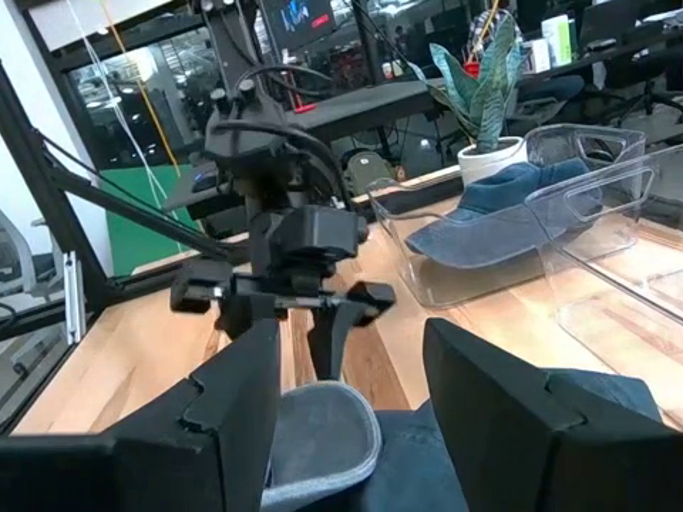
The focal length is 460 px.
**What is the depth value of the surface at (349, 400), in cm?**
29.7 centimeters

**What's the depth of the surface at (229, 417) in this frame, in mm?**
62 millimeters

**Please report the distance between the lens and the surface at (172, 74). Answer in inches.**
127.4 inches

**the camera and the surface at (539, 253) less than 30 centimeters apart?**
No

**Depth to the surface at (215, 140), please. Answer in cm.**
33.8 centimeters

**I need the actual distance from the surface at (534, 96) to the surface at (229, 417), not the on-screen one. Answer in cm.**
324.3 centimeters

